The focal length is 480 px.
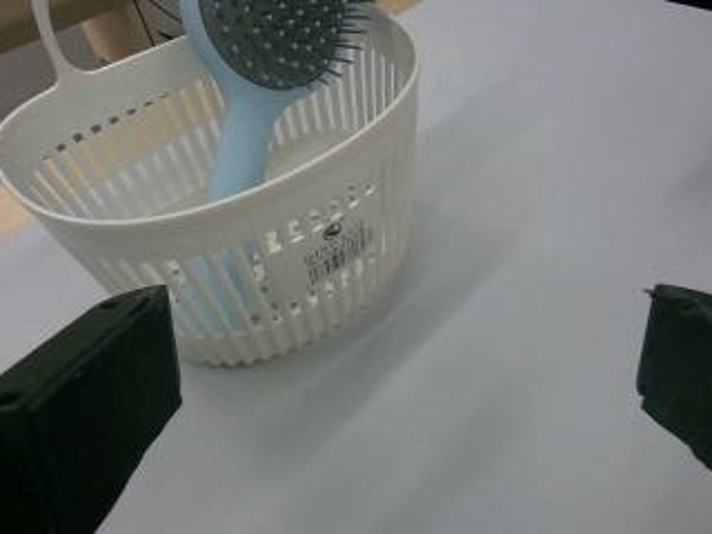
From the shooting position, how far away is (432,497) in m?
0.183

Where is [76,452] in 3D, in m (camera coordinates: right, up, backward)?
(-0.038, -0.025, -0.066)

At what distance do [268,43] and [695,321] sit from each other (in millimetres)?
173

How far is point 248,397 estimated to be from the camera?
0.709ft

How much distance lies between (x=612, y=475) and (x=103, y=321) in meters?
0.188

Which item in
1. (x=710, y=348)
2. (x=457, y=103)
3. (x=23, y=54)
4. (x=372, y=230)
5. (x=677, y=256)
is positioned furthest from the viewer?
(x=23, y=54)

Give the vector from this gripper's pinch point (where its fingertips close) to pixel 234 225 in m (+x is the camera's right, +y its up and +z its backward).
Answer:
(-0.049, 0.020, -0.034)

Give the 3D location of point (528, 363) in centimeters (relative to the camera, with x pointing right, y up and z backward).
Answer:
(7.8, -4.4, -21.5)

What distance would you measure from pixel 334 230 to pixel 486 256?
0.115 m

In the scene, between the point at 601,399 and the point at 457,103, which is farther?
the point at 457,103

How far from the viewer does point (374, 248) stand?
201 mm

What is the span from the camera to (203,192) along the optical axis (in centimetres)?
25.7

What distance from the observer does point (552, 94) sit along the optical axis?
1.105 feet

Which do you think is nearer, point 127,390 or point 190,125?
point 127,390

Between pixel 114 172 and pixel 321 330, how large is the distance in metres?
0.119

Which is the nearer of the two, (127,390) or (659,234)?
(127,390)

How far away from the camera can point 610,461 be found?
185 mm

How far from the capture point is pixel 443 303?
9.46 inches

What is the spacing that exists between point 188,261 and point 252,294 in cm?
3.0

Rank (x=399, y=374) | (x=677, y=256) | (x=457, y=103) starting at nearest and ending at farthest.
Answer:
(x=399, y=374)
(x=677, y=256)
(x=457, y=103)

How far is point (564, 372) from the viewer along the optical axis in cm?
21.1

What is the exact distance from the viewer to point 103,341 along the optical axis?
0.241 ft

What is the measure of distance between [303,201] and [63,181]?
0.119 metres

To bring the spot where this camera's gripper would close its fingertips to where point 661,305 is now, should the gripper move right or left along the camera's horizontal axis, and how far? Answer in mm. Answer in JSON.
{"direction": "right", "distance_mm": 38}

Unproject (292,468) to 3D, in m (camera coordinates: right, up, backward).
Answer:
(-0.025, -0.081, -0.195)

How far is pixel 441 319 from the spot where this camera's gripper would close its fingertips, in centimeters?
12.6

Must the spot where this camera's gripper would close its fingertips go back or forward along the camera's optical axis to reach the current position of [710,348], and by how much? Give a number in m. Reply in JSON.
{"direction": "back", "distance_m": 0.044}
